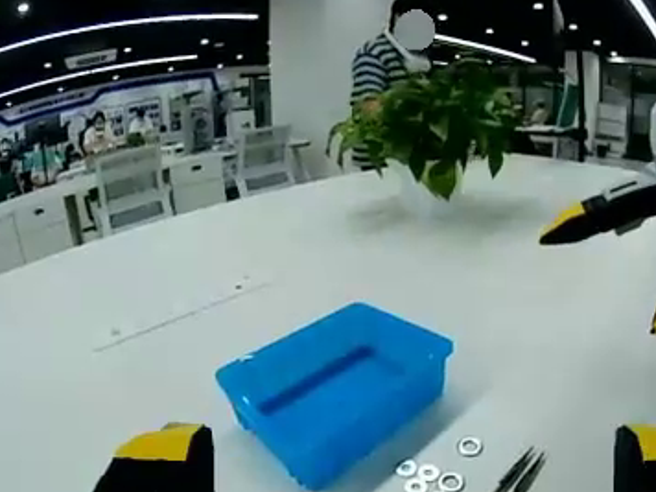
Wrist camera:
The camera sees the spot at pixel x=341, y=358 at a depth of 38.2 cm.
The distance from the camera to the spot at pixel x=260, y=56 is 538.4 cm.
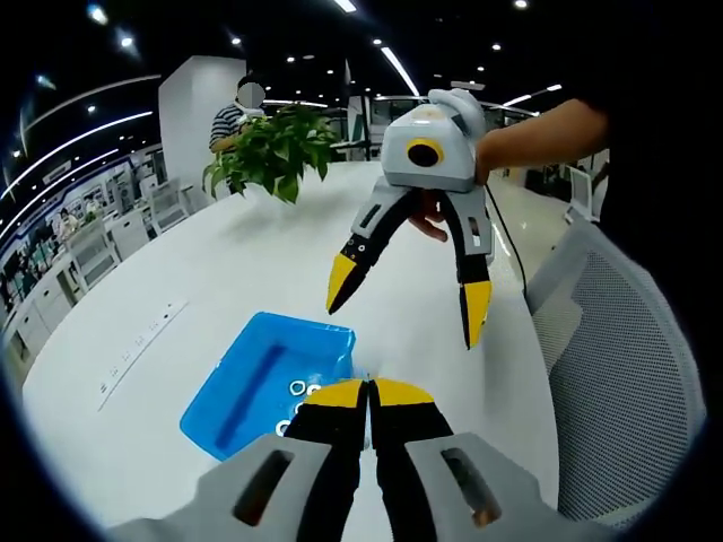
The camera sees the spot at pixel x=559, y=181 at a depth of 363.4 cm.
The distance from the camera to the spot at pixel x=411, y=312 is 32.4 cm.
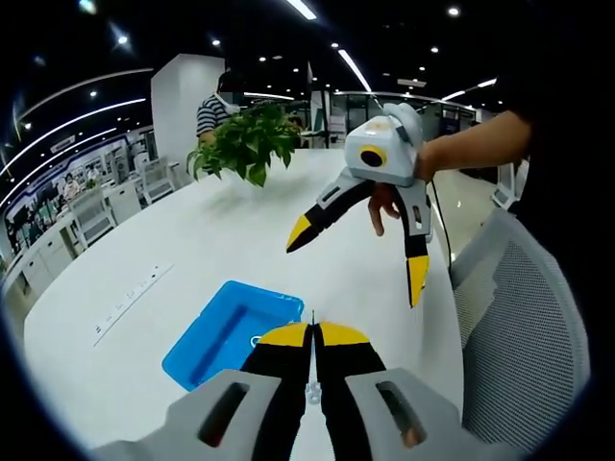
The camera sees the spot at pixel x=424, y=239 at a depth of 17.9 cm.
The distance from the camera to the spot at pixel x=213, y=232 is 50.9 cm.
